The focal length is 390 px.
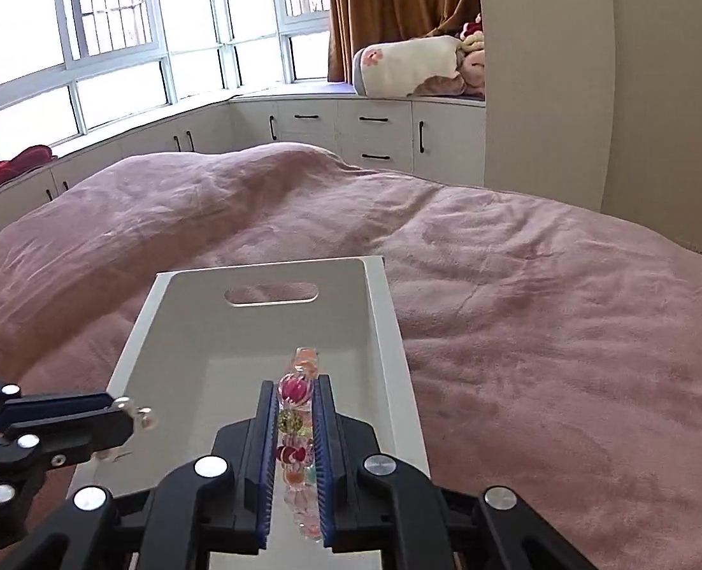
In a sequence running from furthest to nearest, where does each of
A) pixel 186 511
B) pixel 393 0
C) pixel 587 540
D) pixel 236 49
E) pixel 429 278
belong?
pixel 236 49
pixel 393 0
pixel 429 278
pixel 587 540
pixel 186 511

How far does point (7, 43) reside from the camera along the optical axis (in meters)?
1.151

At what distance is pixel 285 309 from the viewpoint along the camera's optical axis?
330mm

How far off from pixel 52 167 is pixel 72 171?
9.7 centimetres

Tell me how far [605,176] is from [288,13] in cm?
214.6

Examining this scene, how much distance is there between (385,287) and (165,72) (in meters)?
2.607

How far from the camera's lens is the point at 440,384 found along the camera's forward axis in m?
0.318

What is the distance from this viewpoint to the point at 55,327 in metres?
0.354

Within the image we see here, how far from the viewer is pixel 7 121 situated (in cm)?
132.4

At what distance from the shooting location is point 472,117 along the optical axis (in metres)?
1.309

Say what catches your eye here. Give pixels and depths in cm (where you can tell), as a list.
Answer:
- pearl strand (138,413)
- open bin (386,351): 22.8 cm
- pink bedspread (552,345): 33.6 cm
- bead bracelet (297,428)

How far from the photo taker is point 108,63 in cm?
172.0

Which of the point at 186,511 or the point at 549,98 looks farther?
the point at 549,98

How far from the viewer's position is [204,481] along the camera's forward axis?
0.069 meters

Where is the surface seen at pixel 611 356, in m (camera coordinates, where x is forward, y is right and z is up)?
(0.313, 0.255, -0.066)

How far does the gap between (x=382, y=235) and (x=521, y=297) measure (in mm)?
216

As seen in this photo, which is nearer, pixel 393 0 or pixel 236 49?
pixel 393 0

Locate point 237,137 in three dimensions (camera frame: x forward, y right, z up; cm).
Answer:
(199.8, -61.1, 82.6)
